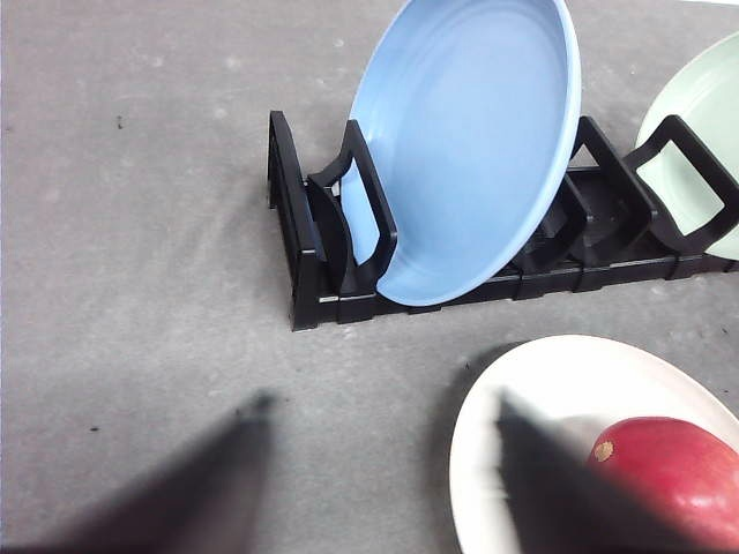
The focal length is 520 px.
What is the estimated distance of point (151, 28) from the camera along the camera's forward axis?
50.5 cm

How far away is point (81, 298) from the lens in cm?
32.4

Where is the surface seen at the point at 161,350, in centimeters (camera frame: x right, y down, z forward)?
(-13.3, 4.4, 31.5)

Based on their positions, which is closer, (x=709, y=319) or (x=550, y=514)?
(x=550, y=514)

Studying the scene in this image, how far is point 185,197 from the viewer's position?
388 mm

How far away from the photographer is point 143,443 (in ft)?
0.92

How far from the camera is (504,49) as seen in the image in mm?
295

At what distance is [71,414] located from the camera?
284 millimetres

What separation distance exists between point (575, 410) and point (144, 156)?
0.36 m

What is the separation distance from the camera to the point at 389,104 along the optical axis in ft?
1.25

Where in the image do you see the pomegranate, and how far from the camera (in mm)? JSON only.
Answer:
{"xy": [681, 476], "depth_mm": 242}

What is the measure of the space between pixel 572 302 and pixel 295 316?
209 millimetres

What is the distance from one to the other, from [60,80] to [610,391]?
1.608ft

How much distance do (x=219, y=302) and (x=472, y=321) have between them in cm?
17.3

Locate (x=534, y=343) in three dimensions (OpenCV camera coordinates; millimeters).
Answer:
(96, 43, 338)

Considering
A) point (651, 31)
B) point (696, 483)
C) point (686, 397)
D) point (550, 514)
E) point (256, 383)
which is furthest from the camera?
point (651, 31)

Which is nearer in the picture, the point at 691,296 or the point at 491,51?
the point at 491,51

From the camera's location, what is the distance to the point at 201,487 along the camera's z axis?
82mm
